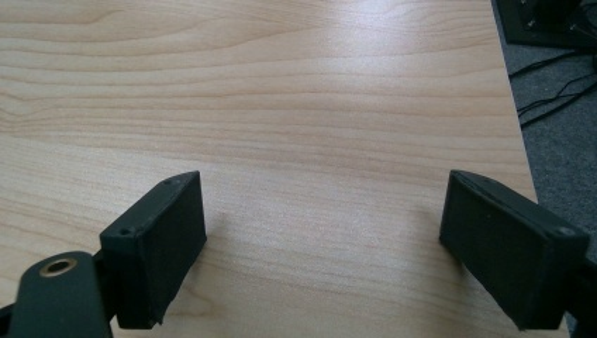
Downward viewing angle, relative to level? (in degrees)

61

